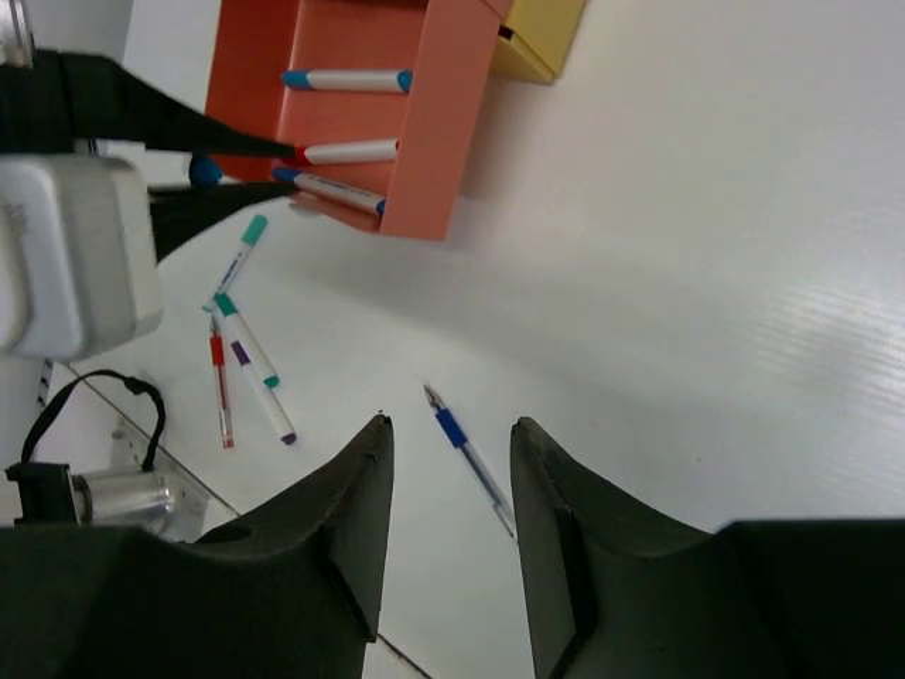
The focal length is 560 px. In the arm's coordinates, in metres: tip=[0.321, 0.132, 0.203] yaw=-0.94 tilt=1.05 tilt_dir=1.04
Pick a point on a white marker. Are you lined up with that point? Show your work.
White marker: at (275, 410)
Going straight down, the gripper lands at: (662, 400)
Error right in the image ≈ -0.346 m
Error up in the image ≈ -0.014 m
Image right, in the arm's axes = (cos(yaw), sin(yaw)) = (cos(-0.94), sin(-0.94)) = (0.590, -0.808)
Image up, in the arm's axes = (-sin(yaw), cos(yaw)) = (0.808, 0.590)
Move = error right * image right + error up * image up = -0.346 * (0.590, -0.808) + (-0.014) * (0.808, 0.590) = (-0.215, 0.271) m
Target = tip + move = (0.321, 0.132) + (-0.215, 0.271) = (0.106, 0.403) m
Length of the move = sqrt((-0.215)^2 + 0.271^2) = 0.346 m
Lined up (within 0.02 m)? 0.346 >= 0.02, so no
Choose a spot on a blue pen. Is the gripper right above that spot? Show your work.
Blue pen: at (454, 432)
Going straight down, the gripper lands at: (662, 400)
Error right in the image ≈ -0.145 m
Error up in the image ≈ -0.024 m
Image right, in the arm's axes = (cos(yaw), sin(yaw)) = (cos(-0.94), sin(-0.94)) = (0.590, -0.808)
Image up, in the arm's axes = (-sin(yaw), cos(yaw)) = (0.808, 0.590)
Move = error right * image right + error up * image up = -0.145 * (0.590, -0.808) + (-0.024) * (0.808, 0.590) = (-0.105, 0.103) m
Target = tip + move = (0.321, 0.132) + (-0.105, 0.103) = (0.216, 0.235) m
Length of the move = sqrt((-0.105)^2 + 0.103^2) = 0.147 m
Lined up (within 0.02 m)? 0.147 >= 0.02, so no
